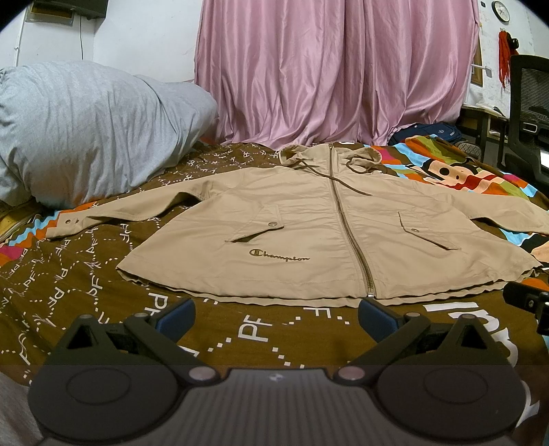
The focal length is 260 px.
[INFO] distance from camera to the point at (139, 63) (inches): 45.9
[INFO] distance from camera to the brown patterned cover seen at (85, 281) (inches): 11.1
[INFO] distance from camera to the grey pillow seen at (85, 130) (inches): 19.7
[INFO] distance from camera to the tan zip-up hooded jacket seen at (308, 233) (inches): 14.3
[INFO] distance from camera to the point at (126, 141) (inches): 25.1
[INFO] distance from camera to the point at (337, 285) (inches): 10.0
